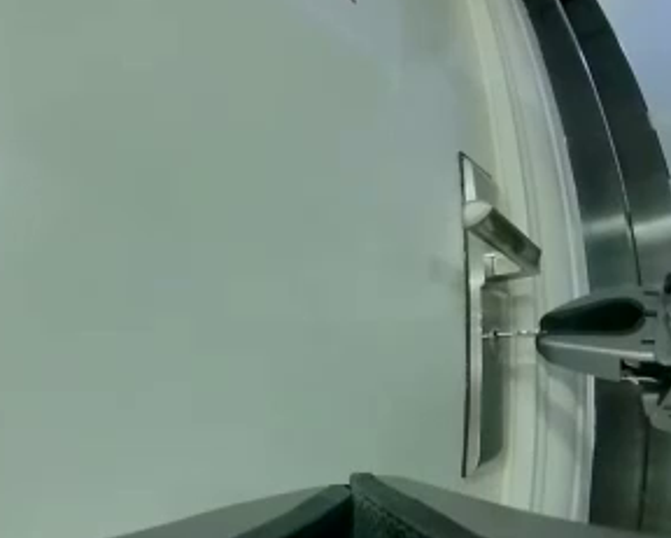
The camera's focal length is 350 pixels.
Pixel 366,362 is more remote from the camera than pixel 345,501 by 5.7 inches.
